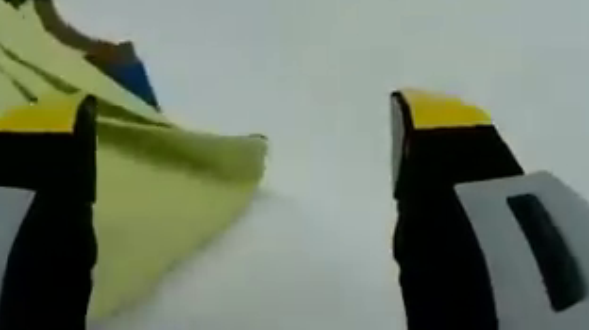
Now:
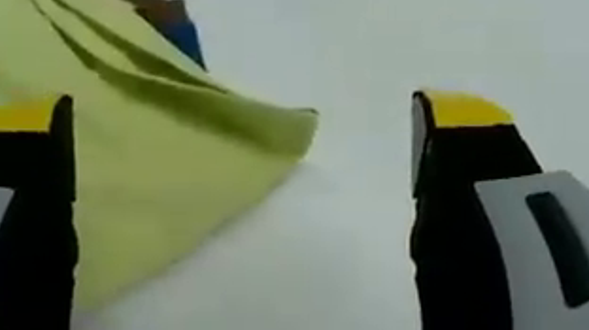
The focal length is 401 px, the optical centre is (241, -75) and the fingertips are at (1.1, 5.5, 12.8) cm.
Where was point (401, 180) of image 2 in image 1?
[379, 184]
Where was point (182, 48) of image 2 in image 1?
[131, 88]
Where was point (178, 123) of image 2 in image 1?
[134, 161]
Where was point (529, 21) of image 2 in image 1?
[492, 12]
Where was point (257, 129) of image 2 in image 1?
[209, 159]
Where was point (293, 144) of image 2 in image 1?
[246, 170]
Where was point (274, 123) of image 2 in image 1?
[223, 152]
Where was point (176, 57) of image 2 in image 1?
[125, 98]
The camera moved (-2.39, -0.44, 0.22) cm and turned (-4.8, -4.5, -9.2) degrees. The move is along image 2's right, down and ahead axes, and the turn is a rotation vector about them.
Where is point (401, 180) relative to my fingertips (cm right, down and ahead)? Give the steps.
In image 1: (379, 184)
Lens distortion: too large to triangulate
Estimated depth ≈ 14.7 cm
Right of the camera ≈ 7.4 cm
Down from the camera ≈ 11.8 cm
From the fingertips = (right, down, depth) - fingertips = (7.4, 11.8, 14.7) - (1.1, 5.5, 12.8) = (6.3, 6.3, 1.9) cm
Is that point where the fingertips would close? no
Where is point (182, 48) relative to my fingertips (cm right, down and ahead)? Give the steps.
In image 1: (131, 88)
Lens distortion: too large to triangulate
Estimated depth ≈ 21.5 cm
Right of the camera ≈ -3.3 cm
Down from the camera ≈ 6.9 cm
From the fingertips = (right, down, depth) - fingertips = (-3.3, 6.9, 21.5) - (1.1, 5.5, 12.8) = (-4.4, 1.4, 8.7) cm
Is that point where the fingertips would close? no
